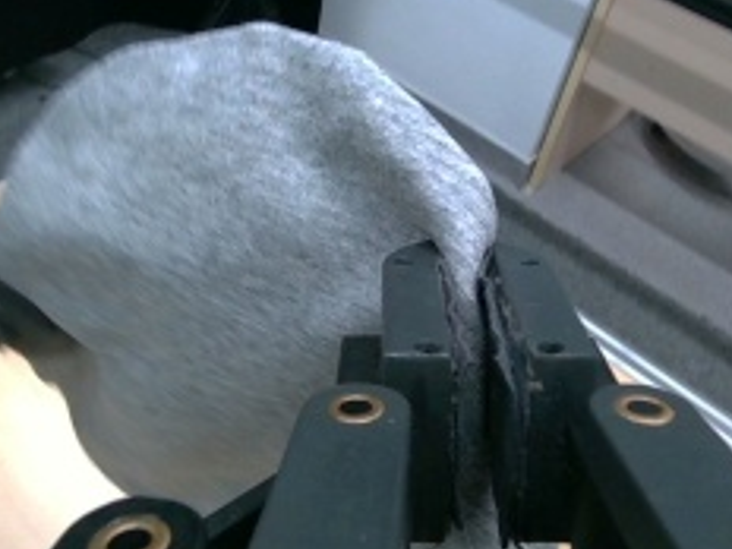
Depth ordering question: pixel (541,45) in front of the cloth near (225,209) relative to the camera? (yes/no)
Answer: No.
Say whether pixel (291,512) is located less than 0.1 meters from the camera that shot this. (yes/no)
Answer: Yes.
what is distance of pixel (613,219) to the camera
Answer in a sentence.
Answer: Pixel (613,219) sits about 1.67 meters away.
